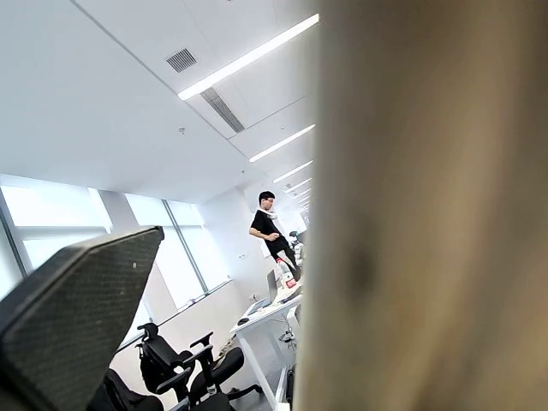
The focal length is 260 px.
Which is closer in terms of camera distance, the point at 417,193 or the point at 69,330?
the point at 69,330

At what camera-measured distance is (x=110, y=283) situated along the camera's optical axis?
68mm

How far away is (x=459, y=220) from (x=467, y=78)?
0.066 meters

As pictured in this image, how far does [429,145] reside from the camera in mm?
118

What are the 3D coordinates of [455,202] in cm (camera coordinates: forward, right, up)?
(11.5, 7.6, 0.7)

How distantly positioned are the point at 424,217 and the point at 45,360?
132mm

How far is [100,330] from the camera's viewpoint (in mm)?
65

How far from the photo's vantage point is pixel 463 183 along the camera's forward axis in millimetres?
115

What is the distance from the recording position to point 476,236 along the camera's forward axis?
0.115 metres

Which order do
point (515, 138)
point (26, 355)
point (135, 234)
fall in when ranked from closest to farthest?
1. point (26, 355)
2. point (135, 234)
3. point (515, 138)

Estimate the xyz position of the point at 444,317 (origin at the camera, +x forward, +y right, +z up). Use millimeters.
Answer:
(125, 78, -47)

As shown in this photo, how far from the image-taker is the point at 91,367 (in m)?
0.062

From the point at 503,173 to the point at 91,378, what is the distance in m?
0.162

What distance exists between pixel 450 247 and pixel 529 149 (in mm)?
56

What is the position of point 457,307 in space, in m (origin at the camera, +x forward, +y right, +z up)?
(0.120, 0.080, -0.041)

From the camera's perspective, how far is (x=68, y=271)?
0.056m

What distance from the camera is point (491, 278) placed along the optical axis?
0.116 m

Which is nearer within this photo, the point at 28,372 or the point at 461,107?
the point at 28,372

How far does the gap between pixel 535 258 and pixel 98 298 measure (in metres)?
0.168

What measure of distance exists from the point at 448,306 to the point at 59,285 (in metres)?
0.143

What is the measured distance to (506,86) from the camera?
115 mm

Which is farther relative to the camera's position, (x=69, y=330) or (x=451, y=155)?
(x=451, y=155)

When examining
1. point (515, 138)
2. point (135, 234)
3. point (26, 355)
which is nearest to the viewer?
point (26, 355)
